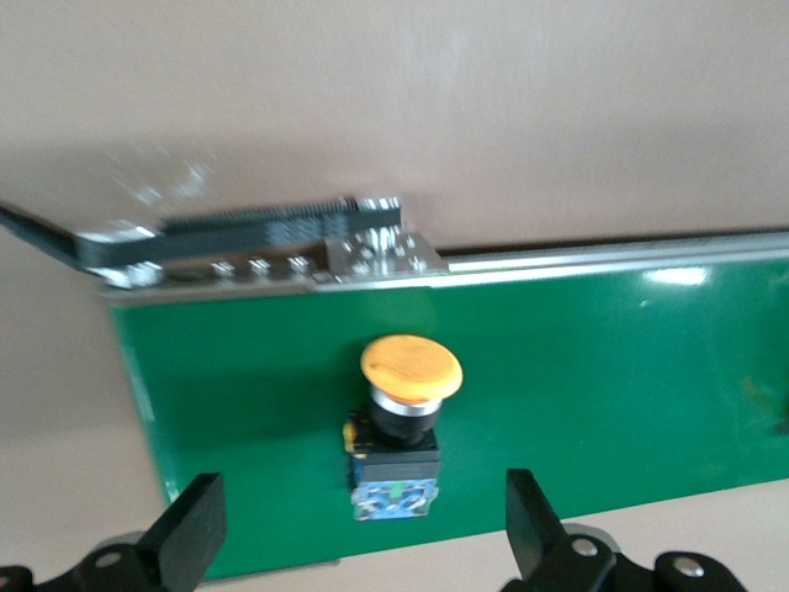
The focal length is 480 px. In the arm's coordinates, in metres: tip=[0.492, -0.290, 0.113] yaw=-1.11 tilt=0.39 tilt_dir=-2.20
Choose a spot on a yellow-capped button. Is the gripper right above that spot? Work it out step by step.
Yellow-capped button: pixel (402, 426)
Going straight down, the gripper lands at: (352, 395)
Gap right in the image ≈ 0.018 m
Gap up in the image ≈ -0.004 m
Image right, in the arm's axes = (cos(yaw), sin(yaw)) = (cos(-1.11), sin(-1.11)) = (0.445, -0.896)
Image up, in the arm's axes = (-sin(yaw), cos(yaw)) = (0.896, 0.445)
Move = gap right × image right + gap up × image up = 0.018 × (0.445, -0.896) + (-0.004) × (0.896, 0.445) = (0.004, -0.018) m
Goal = tip + move = (0.492, -0.290) + (0.004, -0.018) = (0.496, -0.308) m
Distance to move = √(0.004² + (-0.018)²) = 0.018 m
Lined up (within 0.02 m)? 0.018 < 0.02, so yes
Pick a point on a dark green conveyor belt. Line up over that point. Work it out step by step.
Dark green conveyor belt: pixel (615, 394)
Going straight down, the gripper lands at: (352, 395)
Gap right in the image ≈ 0.131 m
Gap up in the image ≈ -0.018 m
Image right, in the arm's axes = (cos(yaw), sin(yaw)) = (cos(-1.11), sin(-1.11)) = (0.445, -0.896)
Image up, in the arm's axes = (-sin(yaw), cos(yaw)) = (0.896, 0.445)
Move = gap right × image right + gap up × image up = 0.131 × (0.445, -0.896) + (-0.018) × (0.896, 0.445) = (0.042, -0.125) m
Goal = tip + move = (0.492, -0.290) + (0.042, -0.125) = (0.534, -0.415) m
Distance to move = √(0.042² + (-0.125)²) = 0.132 m
Already lined up (within 0.02 m)? 0.132 ≥ 0.02, so no
